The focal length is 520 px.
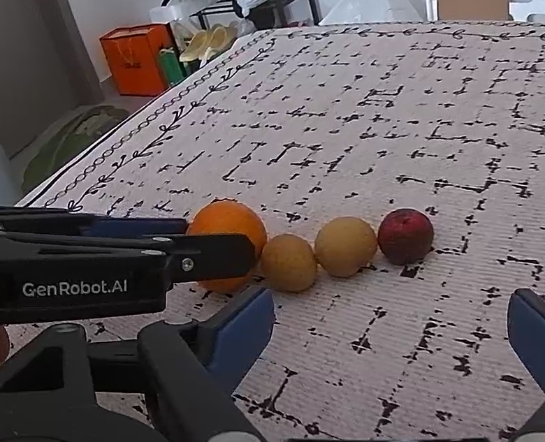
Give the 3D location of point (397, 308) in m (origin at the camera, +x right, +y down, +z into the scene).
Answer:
(0.052, 0.037, 0.214)

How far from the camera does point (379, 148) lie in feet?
0.990

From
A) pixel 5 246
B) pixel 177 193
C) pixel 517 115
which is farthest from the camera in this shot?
pixel 177 193

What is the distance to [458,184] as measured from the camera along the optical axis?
0.254 metres

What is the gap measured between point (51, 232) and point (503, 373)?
19.8cm

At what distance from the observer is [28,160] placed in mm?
2438

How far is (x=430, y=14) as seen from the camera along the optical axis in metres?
1.579

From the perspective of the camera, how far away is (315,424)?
18.5 centimetres

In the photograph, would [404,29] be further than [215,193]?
Yes

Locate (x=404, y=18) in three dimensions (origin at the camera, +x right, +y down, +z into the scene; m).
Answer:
(0.402, -0.642, 1.526)

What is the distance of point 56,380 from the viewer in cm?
8.7

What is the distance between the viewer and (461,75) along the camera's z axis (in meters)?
0.348

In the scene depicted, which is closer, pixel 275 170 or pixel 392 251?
pixel 392 251

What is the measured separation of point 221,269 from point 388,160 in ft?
0.417

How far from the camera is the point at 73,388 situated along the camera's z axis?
0.074m

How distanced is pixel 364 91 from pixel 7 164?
1.468 metres

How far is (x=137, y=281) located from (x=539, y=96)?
269 mm

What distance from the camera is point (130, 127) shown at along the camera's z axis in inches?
17.55

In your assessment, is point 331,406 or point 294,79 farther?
point 294,79

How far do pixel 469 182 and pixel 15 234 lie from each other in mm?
211

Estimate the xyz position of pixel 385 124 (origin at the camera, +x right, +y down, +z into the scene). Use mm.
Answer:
(72, -62, 325)

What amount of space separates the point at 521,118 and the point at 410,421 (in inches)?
7.91

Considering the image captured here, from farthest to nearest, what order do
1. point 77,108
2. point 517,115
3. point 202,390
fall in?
point 77,108, point 517,115, point 202,390
